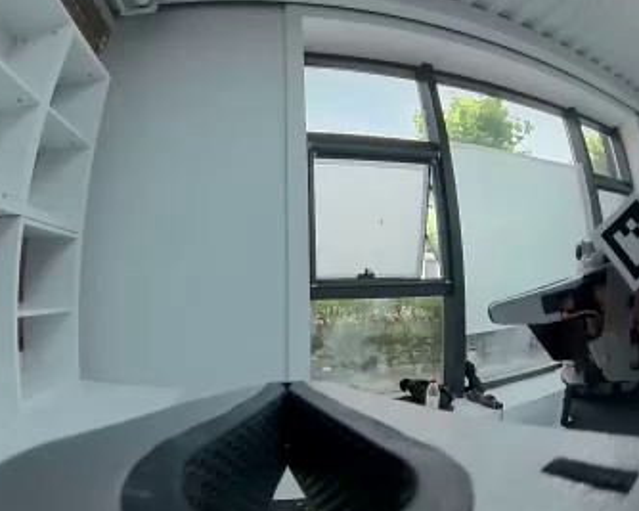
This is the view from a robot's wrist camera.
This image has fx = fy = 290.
What's the z-distance of the point at 511,320 from the camera?
About 28cm.
hey which is further back, the point at 64,370 or the point at 180,224
The point at 180,224.
does the camera sit more than 67cm from the point at 180,108
Yes or no?
Yes.
dist the point at 486,244 to the point at 511,320?
About 188cm.
Give me the range from the camera to the point at 486,244.
About 189cm.
the point at 475,314 or the point at 90,224 nearer to camera
The point at 90,224.
